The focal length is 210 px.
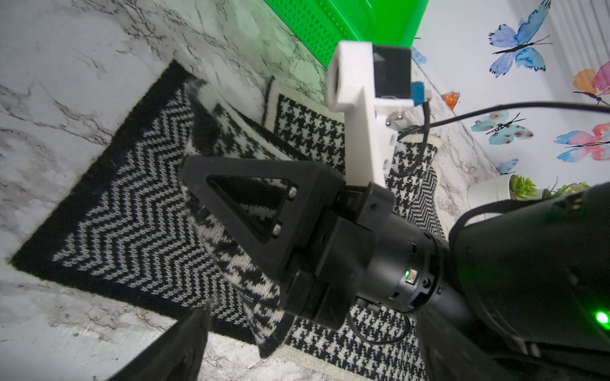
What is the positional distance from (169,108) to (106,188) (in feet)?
0.328

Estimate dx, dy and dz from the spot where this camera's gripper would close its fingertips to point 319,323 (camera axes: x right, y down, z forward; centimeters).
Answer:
(0.5, 0.8, 0.8)

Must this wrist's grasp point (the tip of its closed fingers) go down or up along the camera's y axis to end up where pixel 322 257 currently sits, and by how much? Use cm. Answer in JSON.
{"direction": "up", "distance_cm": 2.3}

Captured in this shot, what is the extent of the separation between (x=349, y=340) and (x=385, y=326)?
0.222 ft

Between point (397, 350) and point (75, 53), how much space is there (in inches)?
13.25

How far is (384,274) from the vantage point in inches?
4.41

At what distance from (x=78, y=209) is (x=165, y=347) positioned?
21.2cm

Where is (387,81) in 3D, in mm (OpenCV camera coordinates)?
(51, -68, 137)

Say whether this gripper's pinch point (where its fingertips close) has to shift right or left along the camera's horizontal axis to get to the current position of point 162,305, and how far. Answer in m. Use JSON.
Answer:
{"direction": "left", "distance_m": 0.149}

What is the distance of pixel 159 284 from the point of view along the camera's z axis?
21.9cm

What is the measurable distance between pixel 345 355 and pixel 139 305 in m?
0.275

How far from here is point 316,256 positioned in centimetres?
10.4

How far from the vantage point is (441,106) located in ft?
1.770

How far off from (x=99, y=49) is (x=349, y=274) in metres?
0.310

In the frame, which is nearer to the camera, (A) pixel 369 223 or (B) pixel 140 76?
(A) pixel 369 223

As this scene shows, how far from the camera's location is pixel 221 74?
274 millimetres

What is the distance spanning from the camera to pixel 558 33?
39.8cm

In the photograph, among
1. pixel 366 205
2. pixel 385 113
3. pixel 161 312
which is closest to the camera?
pixel 366 205

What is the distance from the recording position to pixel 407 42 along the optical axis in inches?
12.44

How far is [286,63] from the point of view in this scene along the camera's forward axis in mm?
325

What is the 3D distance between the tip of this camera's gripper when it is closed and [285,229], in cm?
3.8

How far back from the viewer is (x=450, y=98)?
1.895ft

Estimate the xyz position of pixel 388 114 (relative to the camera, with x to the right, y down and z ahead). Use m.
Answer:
(0.053, -0.050, 0.142)

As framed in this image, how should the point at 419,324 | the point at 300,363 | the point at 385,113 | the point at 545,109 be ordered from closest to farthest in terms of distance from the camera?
1. the point at 419,324
2. the point at 385,113
3. the point at 300,363
4. the point at 545,109

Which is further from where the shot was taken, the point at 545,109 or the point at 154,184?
the point at 545,109

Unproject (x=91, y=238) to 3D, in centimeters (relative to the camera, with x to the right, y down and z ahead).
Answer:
(-20.0, 3.8, 19.7)
